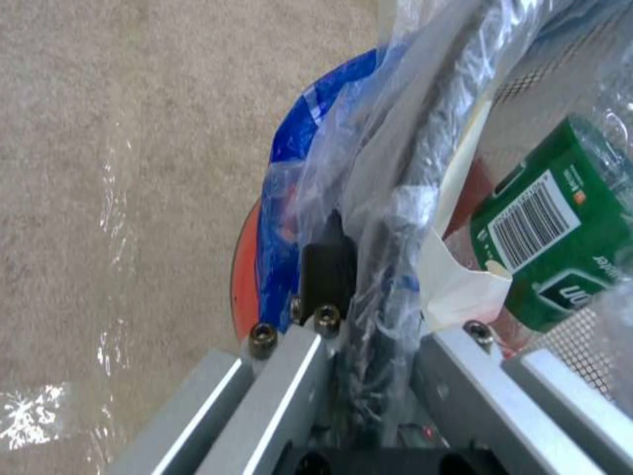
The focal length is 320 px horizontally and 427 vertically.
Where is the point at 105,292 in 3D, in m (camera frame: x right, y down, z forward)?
(-0.254, 0.051, 0.386)

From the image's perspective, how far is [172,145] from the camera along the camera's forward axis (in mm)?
477

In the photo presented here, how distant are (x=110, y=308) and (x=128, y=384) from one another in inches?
2.81

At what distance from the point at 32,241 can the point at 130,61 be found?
24.1 centimetres

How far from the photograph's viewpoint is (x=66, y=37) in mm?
455

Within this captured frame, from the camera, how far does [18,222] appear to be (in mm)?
367

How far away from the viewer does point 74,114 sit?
42.9 centimetres

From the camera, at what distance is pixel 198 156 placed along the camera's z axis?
48.9 cm

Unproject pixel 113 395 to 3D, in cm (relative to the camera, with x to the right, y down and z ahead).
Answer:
(-22.8, 13.5, 36.1)

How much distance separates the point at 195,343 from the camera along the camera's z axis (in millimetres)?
414

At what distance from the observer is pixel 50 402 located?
0.34 metres

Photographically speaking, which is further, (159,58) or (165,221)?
(159,58)

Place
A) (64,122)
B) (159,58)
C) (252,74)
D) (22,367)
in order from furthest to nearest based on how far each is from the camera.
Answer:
(252,74)
(159,58)
(64,122)
(22,367)

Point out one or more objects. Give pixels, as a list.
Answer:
- green-labelled bottle (560,223)

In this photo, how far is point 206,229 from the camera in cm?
46.3

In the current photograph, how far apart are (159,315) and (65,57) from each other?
1.007 feet

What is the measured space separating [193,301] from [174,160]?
0.528 ft

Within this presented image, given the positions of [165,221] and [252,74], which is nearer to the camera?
[165,221]
